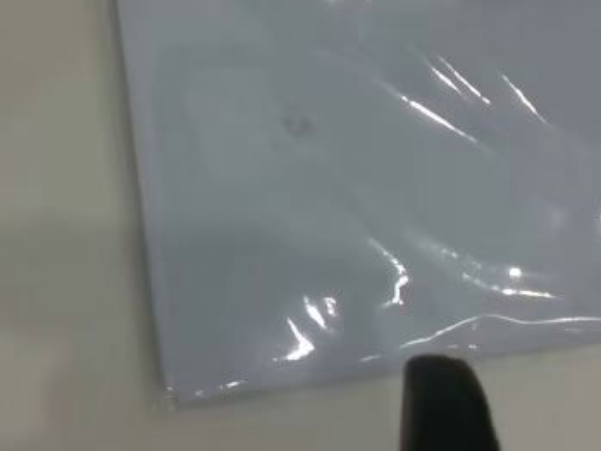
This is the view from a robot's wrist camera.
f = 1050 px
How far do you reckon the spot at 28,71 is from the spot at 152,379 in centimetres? 10.2 cm.
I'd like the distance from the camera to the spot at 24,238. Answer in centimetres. 31.9 cm.
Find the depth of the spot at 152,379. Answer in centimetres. 32.0 cm.
